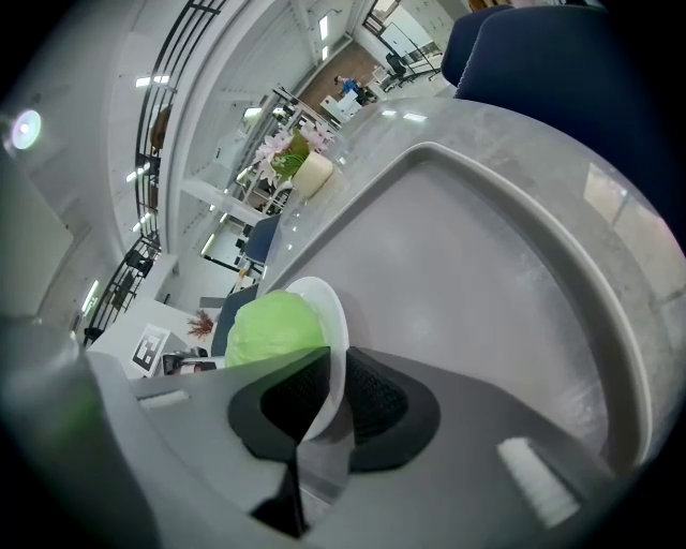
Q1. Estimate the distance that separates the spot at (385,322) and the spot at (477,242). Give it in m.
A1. Approx. 0.081 metres

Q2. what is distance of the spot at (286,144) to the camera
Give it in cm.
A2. Approx. 33.3 centimetres

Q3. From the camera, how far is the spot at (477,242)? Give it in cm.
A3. Approx. 8.1 centimetres

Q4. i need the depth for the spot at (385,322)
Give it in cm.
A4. Approx. 11.3 centimetres

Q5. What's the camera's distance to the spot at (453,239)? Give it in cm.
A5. Approx. 9.4 centimetres

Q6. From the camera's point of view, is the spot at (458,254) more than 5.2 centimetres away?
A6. Yes

